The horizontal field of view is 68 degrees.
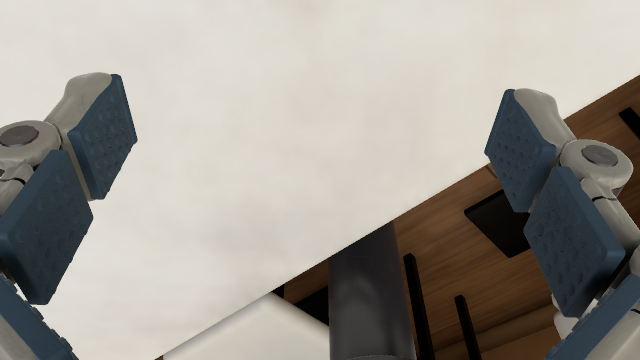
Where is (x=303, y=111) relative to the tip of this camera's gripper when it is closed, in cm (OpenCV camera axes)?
(-1.5, -5.1, 34.7)

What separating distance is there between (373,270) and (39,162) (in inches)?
23.82

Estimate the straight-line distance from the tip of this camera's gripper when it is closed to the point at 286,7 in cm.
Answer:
30.8

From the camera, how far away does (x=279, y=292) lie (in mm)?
1808

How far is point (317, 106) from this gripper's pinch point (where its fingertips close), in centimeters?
34.8

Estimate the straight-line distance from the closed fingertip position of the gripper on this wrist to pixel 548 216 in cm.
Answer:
6.8

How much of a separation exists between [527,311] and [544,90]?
6.000 feet

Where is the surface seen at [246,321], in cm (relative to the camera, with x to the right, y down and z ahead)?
(-18.5, 35.6, 118.9)

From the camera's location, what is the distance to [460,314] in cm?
189.7

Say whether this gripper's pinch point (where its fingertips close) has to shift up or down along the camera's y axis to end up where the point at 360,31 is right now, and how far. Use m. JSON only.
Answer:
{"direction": "up", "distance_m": 0.116}

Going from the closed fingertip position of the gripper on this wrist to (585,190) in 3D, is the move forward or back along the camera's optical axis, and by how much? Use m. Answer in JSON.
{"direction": "back", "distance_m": 0.038}

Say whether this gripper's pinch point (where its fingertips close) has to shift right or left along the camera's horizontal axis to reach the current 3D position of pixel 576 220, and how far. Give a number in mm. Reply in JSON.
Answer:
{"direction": "right", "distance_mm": 54}

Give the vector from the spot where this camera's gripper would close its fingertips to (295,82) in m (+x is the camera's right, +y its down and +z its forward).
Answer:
(-0.022, -0.076, 0.325)

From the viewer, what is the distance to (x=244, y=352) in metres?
1.288

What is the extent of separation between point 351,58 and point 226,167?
190mm

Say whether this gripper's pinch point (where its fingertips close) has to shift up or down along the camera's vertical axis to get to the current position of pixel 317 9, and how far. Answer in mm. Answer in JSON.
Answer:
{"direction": "up", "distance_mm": 131}

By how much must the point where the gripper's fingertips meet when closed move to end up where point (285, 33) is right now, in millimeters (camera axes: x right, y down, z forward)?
(-30, -114, 292)

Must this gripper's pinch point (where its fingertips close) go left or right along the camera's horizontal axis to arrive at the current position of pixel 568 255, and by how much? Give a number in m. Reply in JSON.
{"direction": "right", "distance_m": 0.054}

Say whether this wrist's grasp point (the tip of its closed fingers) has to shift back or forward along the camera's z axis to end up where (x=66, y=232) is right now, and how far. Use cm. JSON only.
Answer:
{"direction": "back", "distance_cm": 3.4}

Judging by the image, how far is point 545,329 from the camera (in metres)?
1.891
